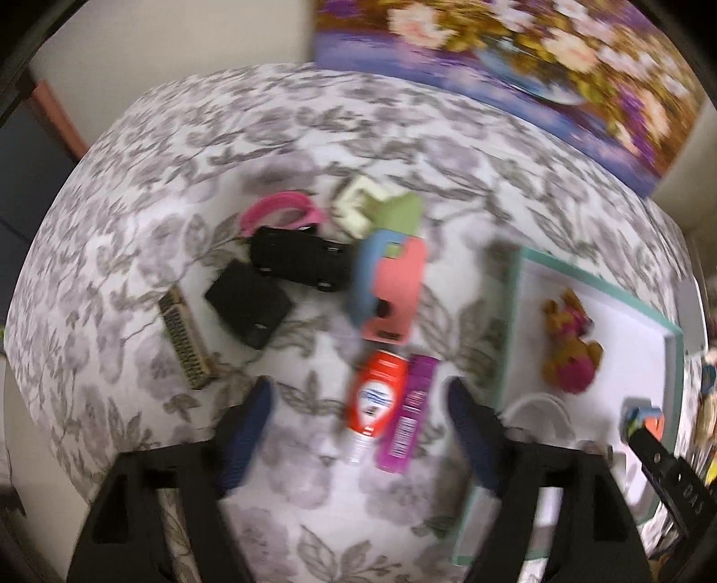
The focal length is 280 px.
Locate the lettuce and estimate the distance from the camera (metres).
lettuce not visible
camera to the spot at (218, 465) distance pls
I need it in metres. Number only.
0.065
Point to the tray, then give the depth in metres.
(511, 314), 0.165 meters
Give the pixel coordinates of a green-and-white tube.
not in this picture
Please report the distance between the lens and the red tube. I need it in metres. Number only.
0.157
